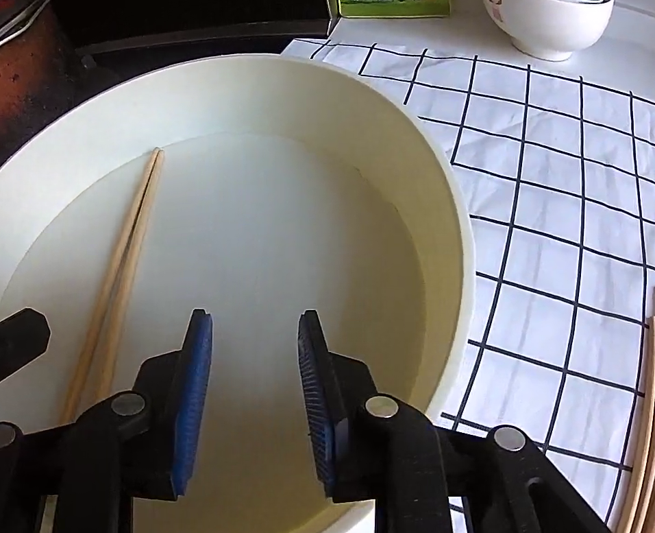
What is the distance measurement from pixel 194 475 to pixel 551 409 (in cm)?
16.6

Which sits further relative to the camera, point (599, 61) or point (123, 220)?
point (599, 61)

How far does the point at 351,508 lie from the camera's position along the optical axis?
99mm

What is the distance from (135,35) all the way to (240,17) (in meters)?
0.171

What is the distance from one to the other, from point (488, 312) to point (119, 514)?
197mm

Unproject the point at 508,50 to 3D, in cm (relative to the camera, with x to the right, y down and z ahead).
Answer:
(18.6, -20.1, 34.5)

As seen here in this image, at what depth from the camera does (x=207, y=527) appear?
0.473 feet

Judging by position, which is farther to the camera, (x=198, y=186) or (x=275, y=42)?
(x=275, y=42)

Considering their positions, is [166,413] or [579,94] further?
[579,94]

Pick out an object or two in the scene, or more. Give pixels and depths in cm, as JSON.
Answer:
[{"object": "chopsticks", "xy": [121, 269], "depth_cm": 22.5}, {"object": "tray", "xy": [453, 241], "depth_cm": 14.9}, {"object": "white checked cloth", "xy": [594, 187], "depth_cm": 24.2}]

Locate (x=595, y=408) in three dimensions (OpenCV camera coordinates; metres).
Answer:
(0.137, 0.072, 0.172)

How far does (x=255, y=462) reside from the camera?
16.0 centimetres

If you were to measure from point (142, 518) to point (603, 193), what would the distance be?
0.319 meters

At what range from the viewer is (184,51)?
0.436m

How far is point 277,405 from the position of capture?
0.174 metres

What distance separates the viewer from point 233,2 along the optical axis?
0.401 metres

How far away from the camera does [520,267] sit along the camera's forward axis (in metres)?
0.222

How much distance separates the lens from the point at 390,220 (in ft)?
0.718
